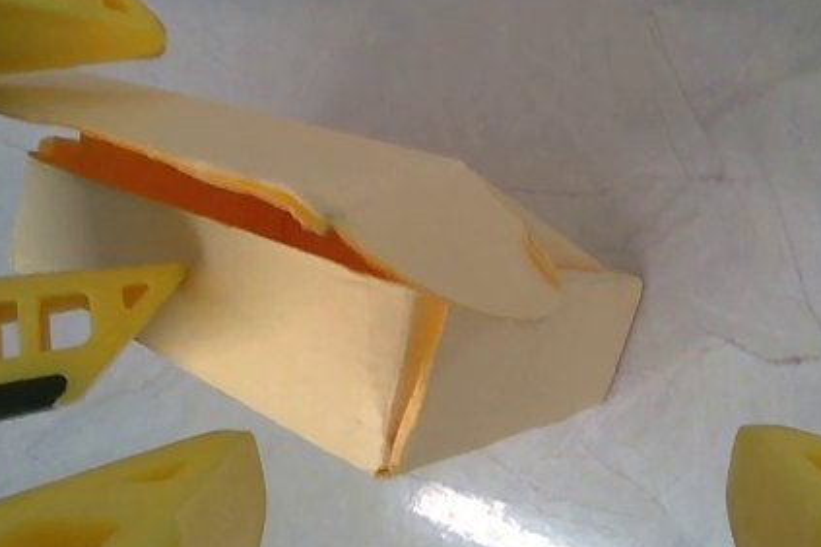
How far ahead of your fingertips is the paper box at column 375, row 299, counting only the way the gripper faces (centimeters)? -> 5.4 centimetres
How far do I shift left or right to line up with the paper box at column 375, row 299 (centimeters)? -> Left: 2.2 centimetres
